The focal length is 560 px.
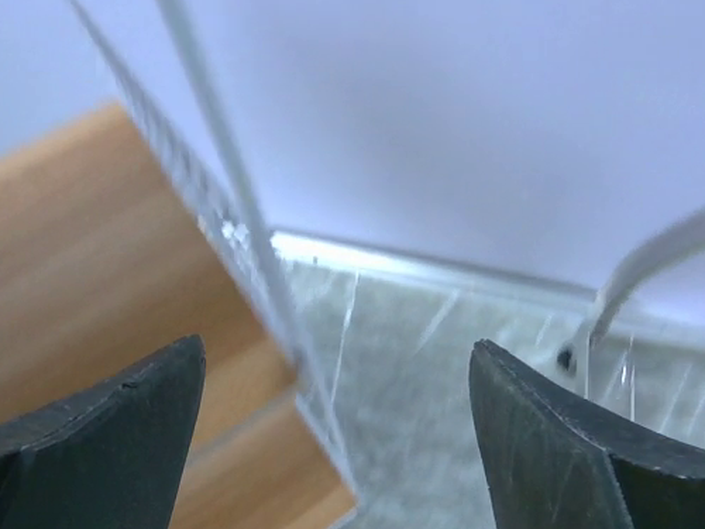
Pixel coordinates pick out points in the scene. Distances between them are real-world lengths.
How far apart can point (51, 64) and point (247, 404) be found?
38.1cm

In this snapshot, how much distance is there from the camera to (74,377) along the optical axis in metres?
0.20

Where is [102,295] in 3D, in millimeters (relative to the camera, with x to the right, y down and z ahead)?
(-98, 12, 215)

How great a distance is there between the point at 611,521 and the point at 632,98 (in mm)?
299

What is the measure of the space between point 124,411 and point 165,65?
0.36 m

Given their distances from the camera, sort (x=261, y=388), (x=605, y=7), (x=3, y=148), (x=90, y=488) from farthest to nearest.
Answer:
1. (x=3, y=148)
2. (x=605, y=7)
3. (x=261, y=388)
4. (x=90, y=488)

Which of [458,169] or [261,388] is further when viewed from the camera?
[458,169]

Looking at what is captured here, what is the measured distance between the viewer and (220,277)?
0.21 metres

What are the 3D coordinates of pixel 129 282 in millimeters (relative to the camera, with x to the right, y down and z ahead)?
(-88, 7, 217)

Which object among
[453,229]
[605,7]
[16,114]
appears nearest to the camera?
[605,7]

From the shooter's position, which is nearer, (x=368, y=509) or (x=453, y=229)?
(x=368, y=509)

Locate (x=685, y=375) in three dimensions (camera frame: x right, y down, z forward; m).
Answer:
(0.262, 0.088, 0.430)

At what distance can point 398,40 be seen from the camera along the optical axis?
0.34 meters

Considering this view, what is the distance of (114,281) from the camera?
21.8cm

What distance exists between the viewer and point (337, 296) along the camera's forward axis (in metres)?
0.50

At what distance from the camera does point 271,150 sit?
0.46 meters

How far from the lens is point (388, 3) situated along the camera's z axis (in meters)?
0.32

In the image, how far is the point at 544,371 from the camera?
443 millimetres

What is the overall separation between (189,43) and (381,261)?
24.3 cm

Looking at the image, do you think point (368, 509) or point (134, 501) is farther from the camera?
point (368, 509)

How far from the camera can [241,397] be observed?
0.19 metres

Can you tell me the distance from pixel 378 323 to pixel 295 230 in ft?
0.43

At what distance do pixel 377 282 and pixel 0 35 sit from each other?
0.36 metres
